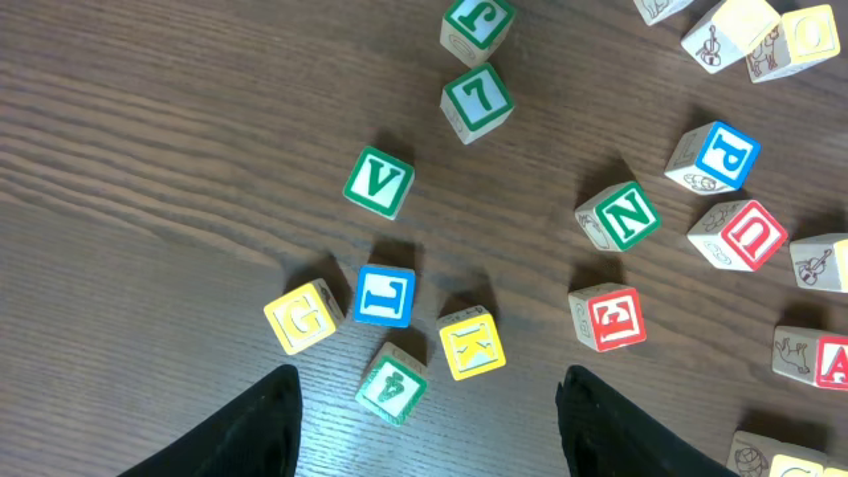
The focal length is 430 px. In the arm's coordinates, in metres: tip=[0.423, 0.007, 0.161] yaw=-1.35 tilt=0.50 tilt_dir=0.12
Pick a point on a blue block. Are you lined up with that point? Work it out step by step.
Blue block: pixel (387, 282)
Where the gripper would land: (411, 312)
Offset right in the picture ~ -0.013 m
Offset up in the picture ~ 0.016 m
Picture right, in the arm's axes = (cos(yaw), sin(yaw)) = (cos(-1.35), sin(-1.35)) = (0.219, -0.976)
Picture up, in the arm's axes = (-sin(yaw), cos(yaw)) = (0.976, 0.219)
Move = offset right * picture right + offset up * picture up = -0.013 * (0.219, -0.976) + 0.016 * (0.976, 0.219) = (0.013, 0.016) m
Goal = tip + move = (0.423, 0.007) + (0.013, 0.016) = (0.436, 0.023) m
Distance to move = sqrt(0.013**2 + 0.016**2) = 0.021 m
Lined up (within 0.02 m)? 0.021 >= 0.02, so no
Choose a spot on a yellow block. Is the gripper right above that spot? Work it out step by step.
Yellow block: pixel (469, 337)
Where the gripper would land: (411, 312)
Offset right in the picture ~ 0.032 m
Offset up in the picture ~ -0.013 m
Picture right, in the arm's axes = (cos(yaw), sin(yaw)) = (cos(-1.35), sin(-1.35)) = (0.219, -0.976)
Picture up, in the arm's axes = (-sin(yaw), cos(yaw)) = (0.976, 0.219)
Move = offset right * picture right + offset up * picture up = 0.032 * (0.219, -0.976) + (-0.013) * (0.976, 0.219) = (-0.006, -0.034) m
Goal = tip + move = (0.423, 0.007) + (-0.006, -0.034) = (0.417, -0.027) m
Distance to move = sqrt((-0.006)**2 + (-0.034)**2) = 0.035 m
Lined up (within 0.02 m)? 0.035 >= 0.02, so no
